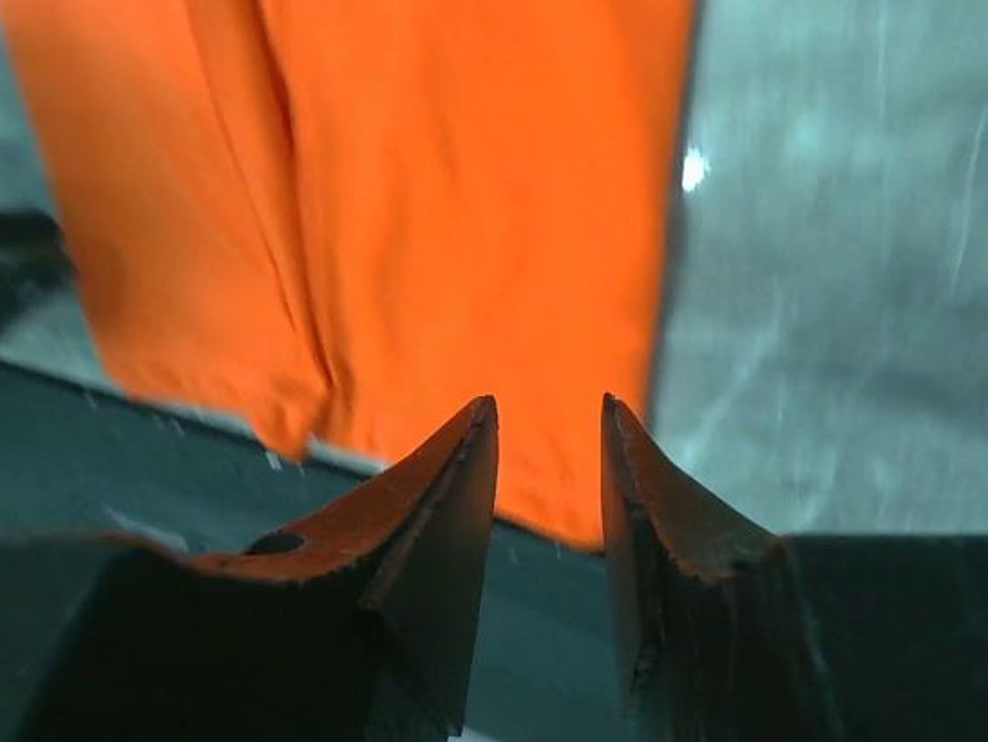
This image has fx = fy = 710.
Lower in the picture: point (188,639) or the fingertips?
point (188,639)
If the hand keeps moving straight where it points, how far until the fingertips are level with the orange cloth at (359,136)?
about 8 cm
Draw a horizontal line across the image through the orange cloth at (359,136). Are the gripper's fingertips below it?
yes
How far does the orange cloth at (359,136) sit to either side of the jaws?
left: 5 cm
